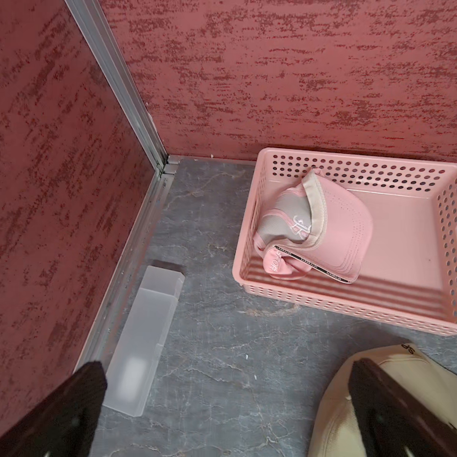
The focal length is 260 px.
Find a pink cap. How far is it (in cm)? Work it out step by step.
Position in the image: (319, 233)
Edges: (266, 212), (367, 248)
Size in the image = √((367 − 266)² + (248 − 212)²) = 107 px
Real size ≈ 18.5 cm
Depth = focal length × real size ÷ size in the image = 260 × 18.5 ÷ 107 = 45.0 cm
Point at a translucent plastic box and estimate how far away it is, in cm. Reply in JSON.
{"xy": [142, 339], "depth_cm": 41.2}
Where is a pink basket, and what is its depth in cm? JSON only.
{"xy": [417, 245], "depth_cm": 44.8}
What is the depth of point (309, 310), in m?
0.43
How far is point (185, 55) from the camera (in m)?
0.44
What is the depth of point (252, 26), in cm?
37.9
